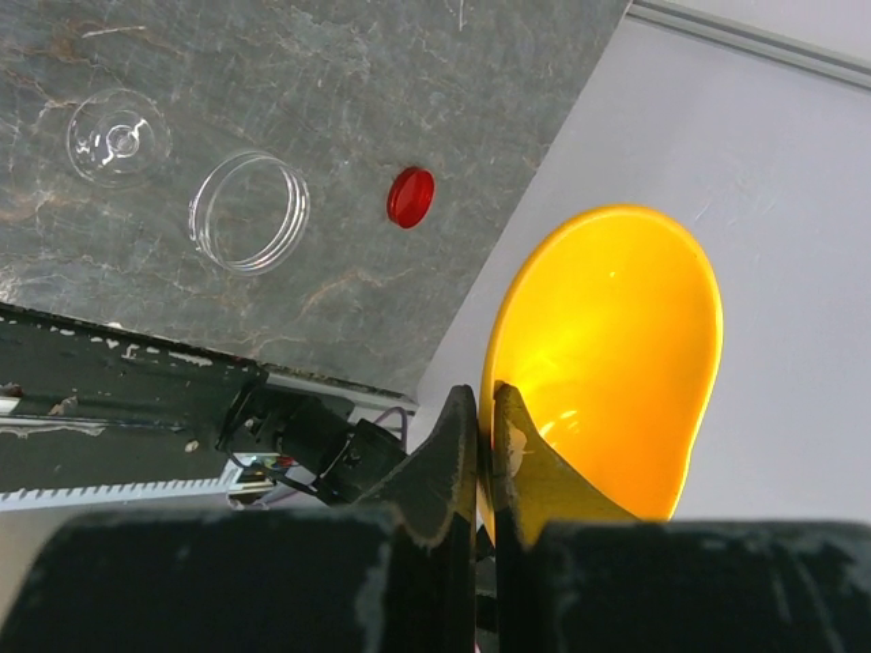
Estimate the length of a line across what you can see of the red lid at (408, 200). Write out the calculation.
True size: about 6.2 cm
Endpoints: (397, 223), (424, 170)
Apparent size = sqrt((424 - 397)^2 + (223 - 170)^2) = 59 px
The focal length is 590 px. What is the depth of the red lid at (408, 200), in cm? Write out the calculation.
Distance from the camera = focal length * true size / apparent size = 590 * 6.2 / 59 = 62.0 cm
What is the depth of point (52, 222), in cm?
32.5
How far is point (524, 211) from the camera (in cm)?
92.5
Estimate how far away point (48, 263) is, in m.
0.33
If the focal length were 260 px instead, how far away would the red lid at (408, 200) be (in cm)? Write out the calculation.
Distance from the camera = focal length * true size / apparent size = 260 * 6.2 / 59 = 27.3 cm
